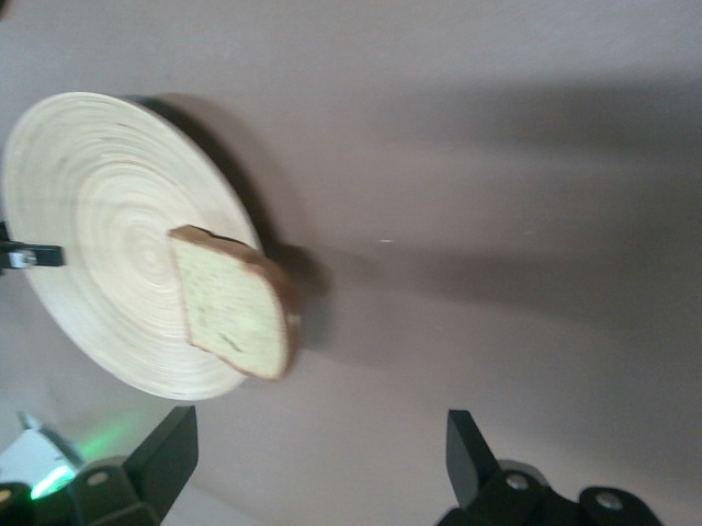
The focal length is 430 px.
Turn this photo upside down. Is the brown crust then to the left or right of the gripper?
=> Right
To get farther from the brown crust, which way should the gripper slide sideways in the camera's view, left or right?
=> Right
